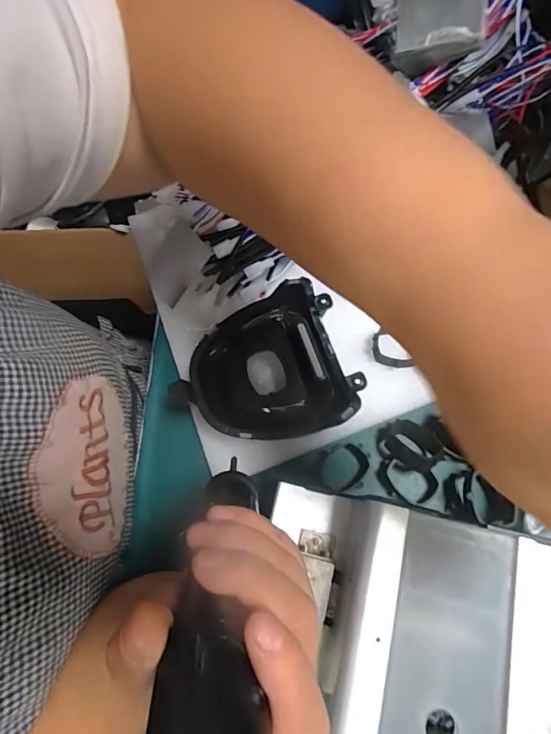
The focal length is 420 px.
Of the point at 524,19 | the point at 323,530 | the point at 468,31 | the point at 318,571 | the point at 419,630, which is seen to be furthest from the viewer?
the point at 524,19

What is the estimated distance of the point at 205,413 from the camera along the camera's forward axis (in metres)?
0.358

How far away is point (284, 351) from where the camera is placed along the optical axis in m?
0.380

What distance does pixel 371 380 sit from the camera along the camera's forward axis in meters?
0.407

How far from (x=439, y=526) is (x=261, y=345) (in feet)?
0.689

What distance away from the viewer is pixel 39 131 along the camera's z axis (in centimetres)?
20.2

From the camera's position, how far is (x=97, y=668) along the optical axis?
11.01 inches

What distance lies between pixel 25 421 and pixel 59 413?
0.021m

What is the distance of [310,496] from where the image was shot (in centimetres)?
30.3

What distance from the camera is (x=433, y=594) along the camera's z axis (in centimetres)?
22.5

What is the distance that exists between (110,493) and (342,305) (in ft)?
0.865

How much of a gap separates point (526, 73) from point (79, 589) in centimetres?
54.1

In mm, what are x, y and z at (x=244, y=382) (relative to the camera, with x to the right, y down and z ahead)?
(-28, 14, 378)

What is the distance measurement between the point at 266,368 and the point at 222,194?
0.729 feet

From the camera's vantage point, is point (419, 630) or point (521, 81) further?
point (521, 81)

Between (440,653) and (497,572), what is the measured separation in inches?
2.01

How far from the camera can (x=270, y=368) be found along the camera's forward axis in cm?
41.2

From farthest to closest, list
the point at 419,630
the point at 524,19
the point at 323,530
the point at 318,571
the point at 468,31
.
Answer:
the point at 524,19 → the point at 468,31 → the point at 323,530 → the point at 318,571 → the point at 419,630

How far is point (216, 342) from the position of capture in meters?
0.380

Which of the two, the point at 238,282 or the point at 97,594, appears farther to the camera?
the point at 238,282

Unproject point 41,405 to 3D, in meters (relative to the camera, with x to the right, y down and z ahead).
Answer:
(-0.144, 0.024, 0.258)

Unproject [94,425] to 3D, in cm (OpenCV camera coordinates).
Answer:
(-12.9, 4.2, 30.1)

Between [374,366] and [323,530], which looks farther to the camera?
[374,366]
